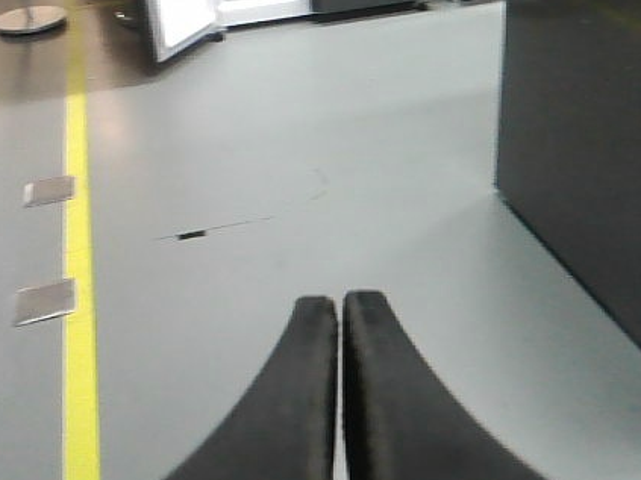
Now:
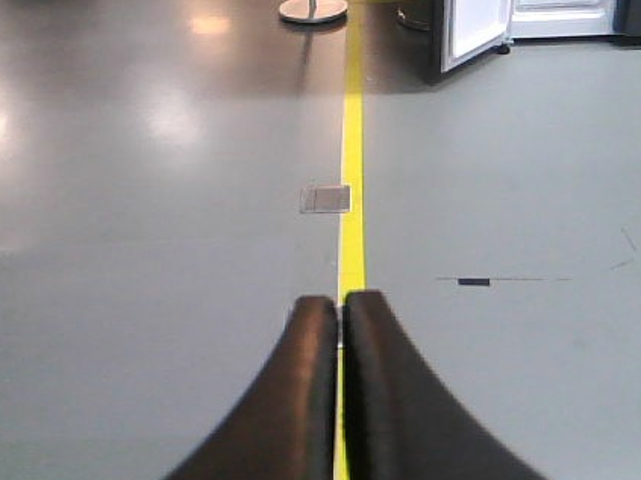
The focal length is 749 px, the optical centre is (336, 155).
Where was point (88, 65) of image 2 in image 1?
out of view
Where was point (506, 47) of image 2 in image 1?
[221, 35]
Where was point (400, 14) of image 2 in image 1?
[120, 15]
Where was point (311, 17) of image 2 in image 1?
[28, 27]
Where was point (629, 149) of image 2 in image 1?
[323, 105]
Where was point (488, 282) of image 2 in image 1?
[204, 233]
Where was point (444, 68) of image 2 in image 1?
[159, 59]
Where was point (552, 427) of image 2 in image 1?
[255, 332]
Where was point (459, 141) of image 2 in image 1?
[178, 121]
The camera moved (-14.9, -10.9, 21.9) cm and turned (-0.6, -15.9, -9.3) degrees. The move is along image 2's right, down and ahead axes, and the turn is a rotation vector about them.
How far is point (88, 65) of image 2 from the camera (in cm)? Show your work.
Match in image 1: out of view, so can't triangulate
Depth ≈ 262.7 cm
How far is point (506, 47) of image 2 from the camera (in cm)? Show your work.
Match in image 1: (221, 35)
Lens distortion: small
Without the rotation = (221, 35) rotated by (0.6, 15.9, 9.3) degrees = (451, 27)
Shift in x = 451 − 506 = -55 px
Pixels from centre = 451 − 336 = 115 px
Depth = (focal length × move right − pixels from centre × move ahead) / shift = (749 × (-14.9) − 115 × 21.9) / (-55) = (-11160.1 − 2518.5) / (-55) = -13678.6 / (-55) = 248.7 cm
